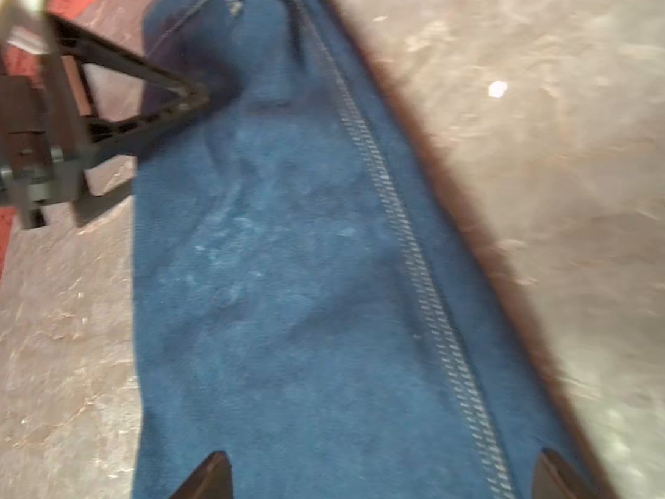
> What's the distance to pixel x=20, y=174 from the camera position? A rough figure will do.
around 20 centimetres
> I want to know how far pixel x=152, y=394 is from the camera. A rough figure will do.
around 31 centimetres
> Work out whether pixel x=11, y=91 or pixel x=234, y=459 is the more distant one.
pixel x=234, y=459
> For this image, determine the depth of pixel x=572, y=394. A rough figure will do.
around 16 centimetres
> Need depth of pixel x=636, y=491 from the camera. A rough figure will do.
around 14 centimetres
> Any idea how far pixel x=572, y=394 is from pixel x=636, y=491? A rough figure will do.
around 3 centimetres
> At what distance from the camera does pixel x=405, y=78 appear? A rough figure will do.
around 23 centimetres
